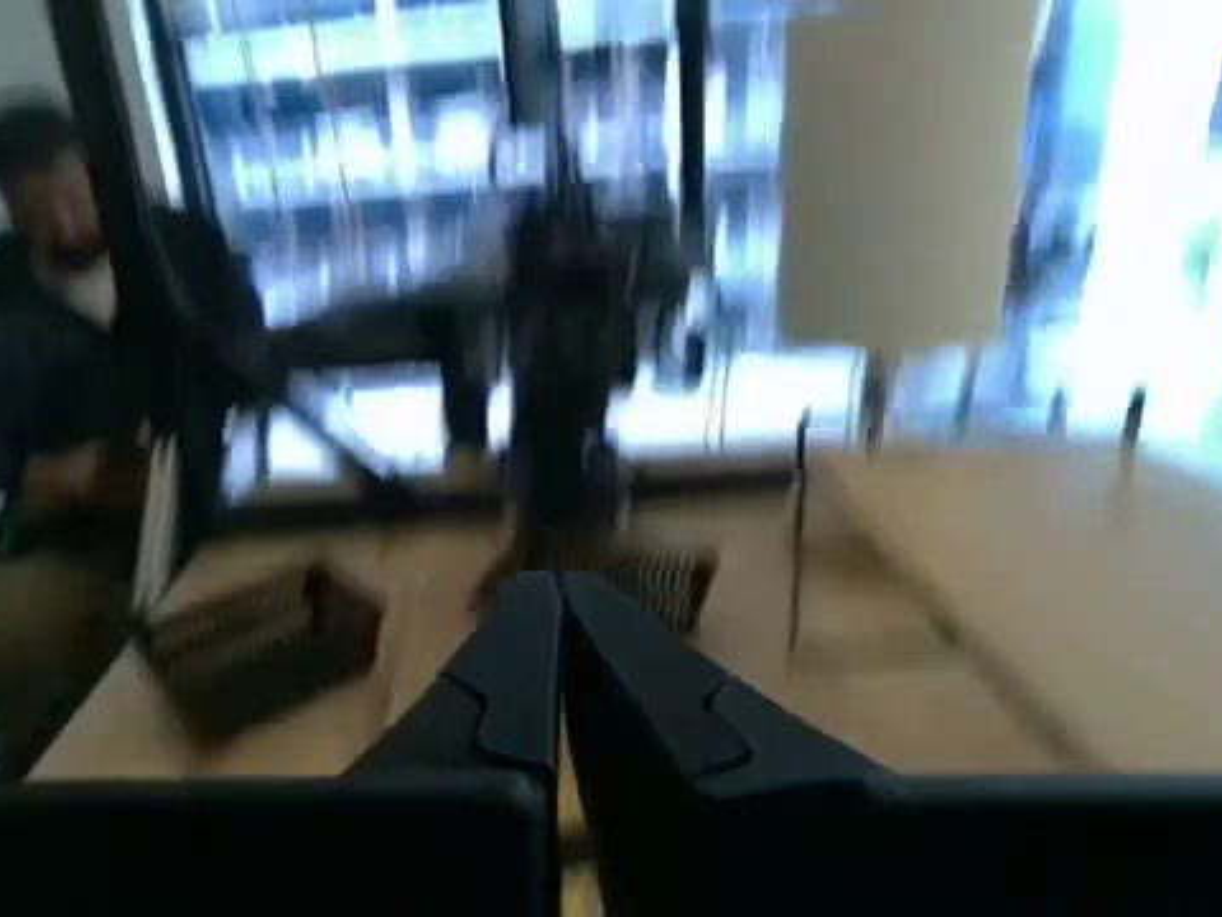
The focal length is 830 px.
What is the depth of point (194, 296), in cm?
74.5
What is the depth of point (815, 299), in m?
0.58
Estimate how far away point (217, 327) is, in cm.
75.9
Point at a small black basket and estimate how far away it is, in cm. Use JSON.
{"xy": [276, 640], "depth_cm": 57.5}
